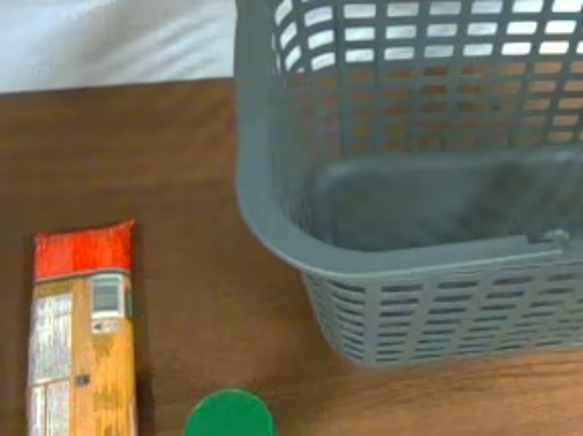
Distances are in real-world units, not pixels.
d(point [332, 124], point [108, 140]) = 26.6cm
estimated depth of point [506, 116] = 64.5cm
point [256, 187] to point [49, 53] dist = 49.4cm
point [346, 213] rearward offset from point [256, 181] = 28.5cm
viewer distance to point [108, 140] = 76.9cm
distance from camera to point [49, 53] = 77.6cm
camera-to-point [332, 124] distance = 64.3cm
